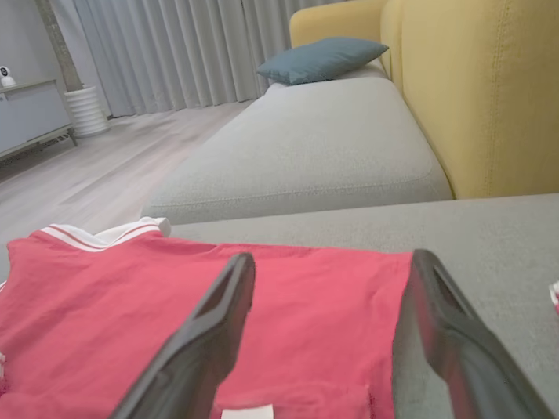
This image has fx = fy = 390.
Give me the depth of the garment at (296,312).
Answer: Looks like 0.27 m.
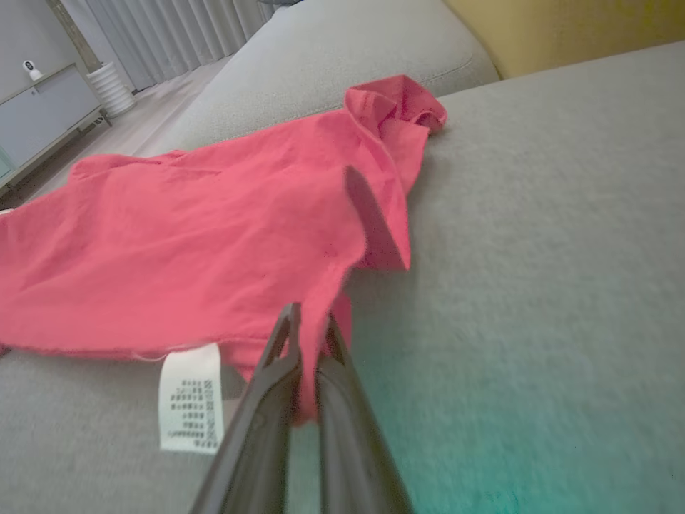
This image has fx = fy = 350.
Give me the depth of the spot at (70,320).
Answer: Looks like 0.18 m.
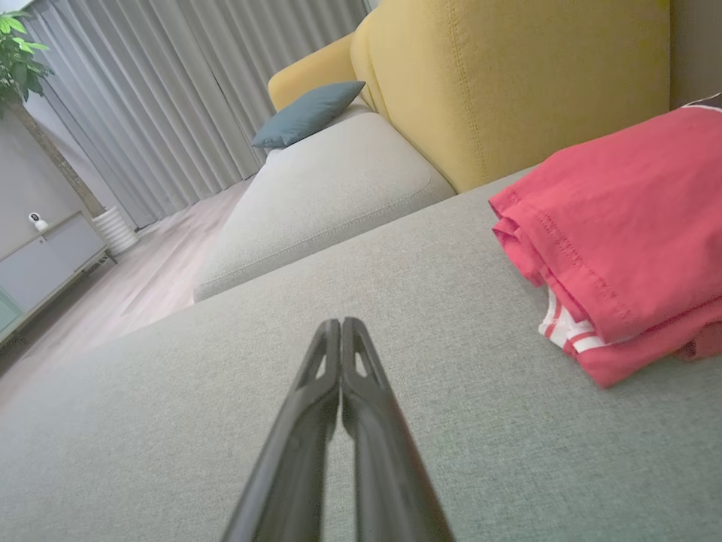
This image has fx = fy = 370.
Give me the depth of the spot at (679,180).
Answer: Looks like 0.21 m.
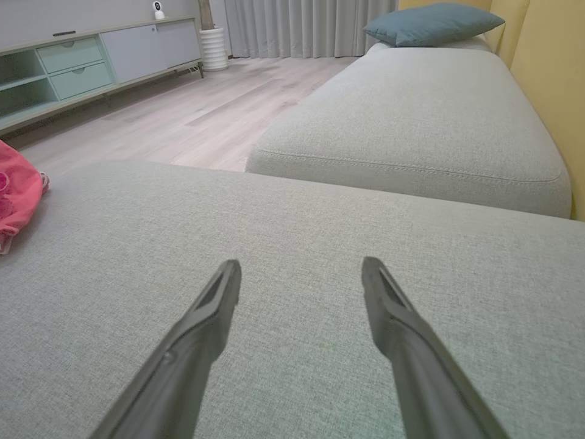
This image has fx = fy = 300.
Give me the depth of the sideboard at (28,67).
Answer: Looks like 1.76 m.
